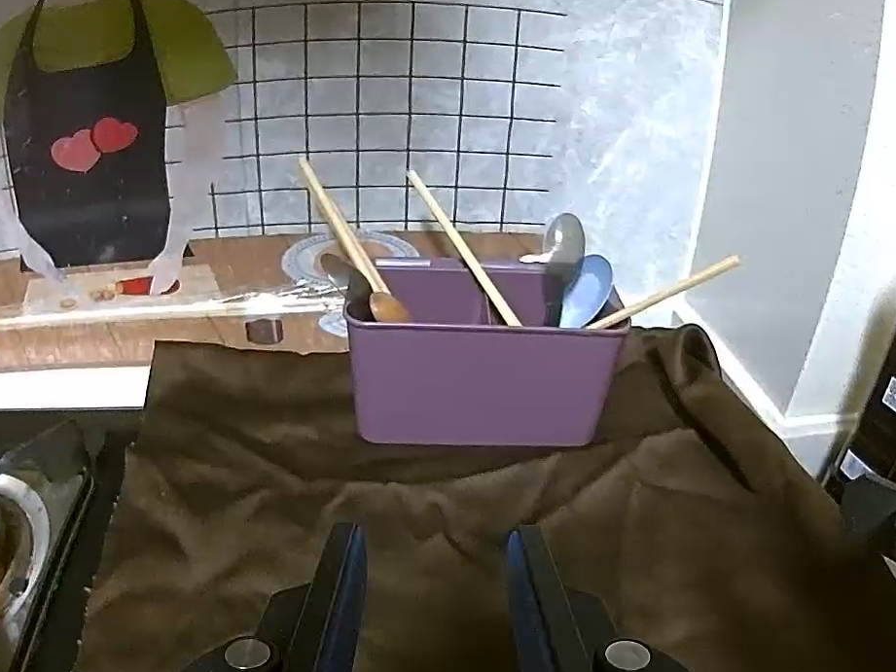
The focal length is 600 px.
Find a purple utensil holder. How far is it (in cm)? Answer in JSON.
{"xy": [448, 377], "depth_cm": 39.7}
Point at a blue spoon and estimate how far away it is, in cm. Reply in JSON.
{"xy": [589, 290], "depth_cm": 41.0}
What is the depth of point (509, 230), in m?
0.500
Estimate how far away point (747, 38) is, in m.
0.377
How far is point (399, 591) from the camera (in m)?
0.325
